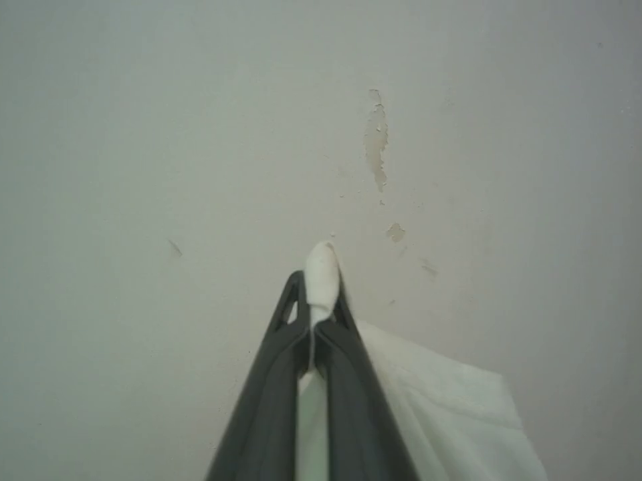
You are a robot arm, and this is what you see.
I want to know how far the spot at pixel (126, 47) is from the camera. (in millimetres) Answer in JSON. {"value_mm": 245}
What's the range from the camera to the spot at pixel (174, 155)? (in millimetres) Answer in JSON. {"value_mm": 255}
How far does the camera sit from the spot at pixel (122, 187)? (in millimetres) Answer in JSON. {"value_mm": 250}
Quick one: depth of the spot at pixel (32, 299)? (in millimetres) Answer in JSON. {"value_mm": 233}
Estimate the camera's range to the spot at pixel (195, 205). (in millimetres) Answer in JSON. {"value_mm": 257}
